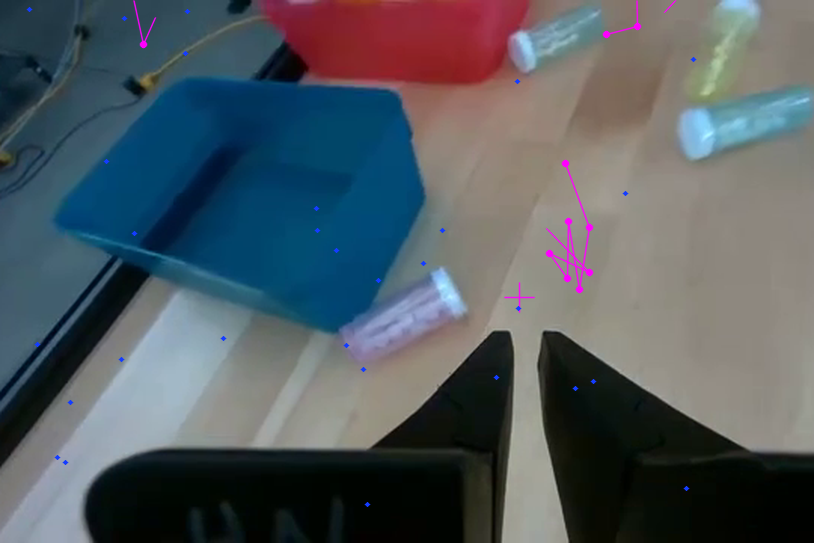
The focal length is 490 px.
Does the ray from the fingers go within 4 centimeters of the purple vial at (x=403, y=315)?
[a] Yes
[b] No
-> b
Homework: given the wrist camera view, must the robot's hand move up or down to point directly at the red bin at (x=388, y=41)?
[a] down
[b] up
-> b
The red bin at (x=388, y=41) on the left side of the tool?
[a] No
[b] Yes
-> b
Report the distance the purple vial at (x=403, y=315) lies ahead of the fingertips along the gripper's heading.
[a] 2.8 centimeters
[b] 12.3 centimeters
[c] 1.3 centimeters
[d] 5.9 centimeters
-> b
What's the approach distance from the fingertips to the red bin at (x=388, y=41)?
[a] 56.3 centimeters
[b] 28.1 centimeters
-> b
